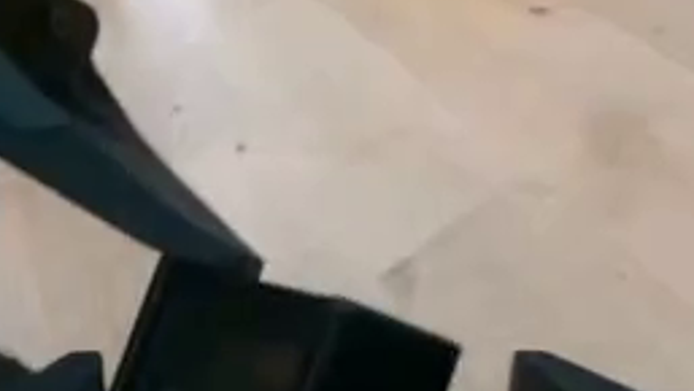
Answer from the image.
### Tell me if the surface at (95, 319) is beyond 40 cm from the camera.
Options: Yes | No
No

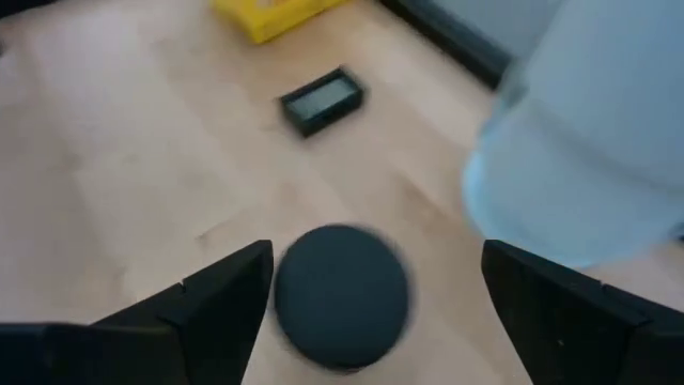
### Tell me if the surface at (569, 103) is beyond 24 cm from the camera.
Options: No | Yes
No

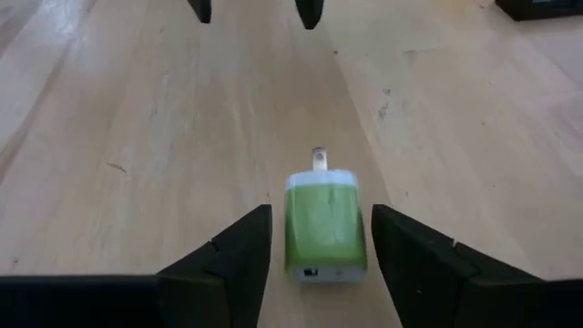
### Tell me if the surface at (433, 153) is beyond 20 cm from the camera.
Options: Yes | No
No

